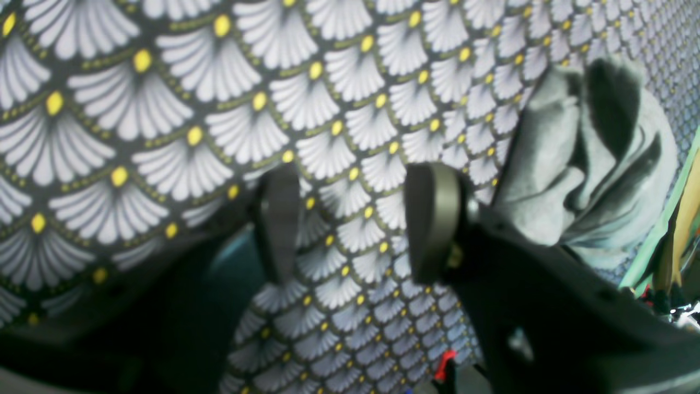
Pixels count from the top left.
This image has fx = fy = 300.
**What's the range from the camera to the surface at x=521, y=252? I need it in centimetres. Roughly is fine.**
7 centimetres

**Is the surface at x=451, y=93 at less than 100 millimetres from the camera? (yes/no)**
no

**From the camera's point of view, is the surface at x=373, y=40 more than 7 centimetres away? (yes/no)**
yes

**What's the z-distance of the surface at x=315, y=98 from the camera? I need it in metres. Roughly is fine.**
0.13 metres

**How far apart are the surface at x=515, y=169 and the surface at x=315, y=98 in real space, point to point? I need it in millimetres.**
158 millimetres

